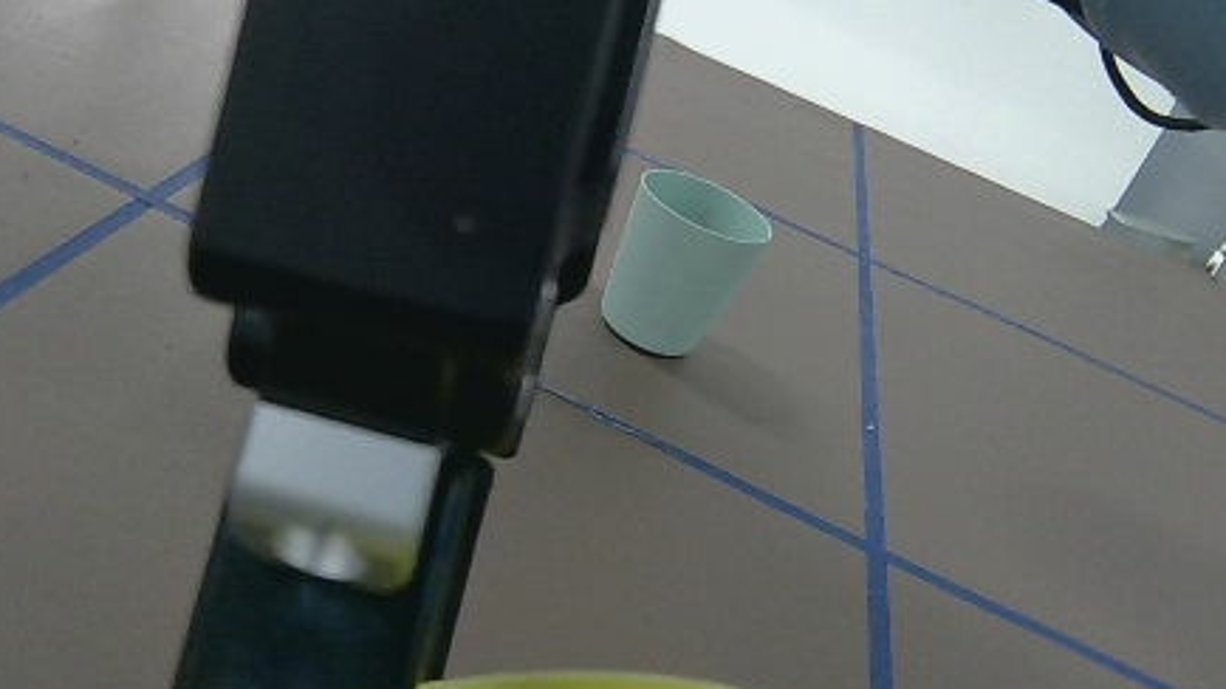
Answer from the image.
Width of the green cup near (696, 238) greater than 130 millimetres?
No.
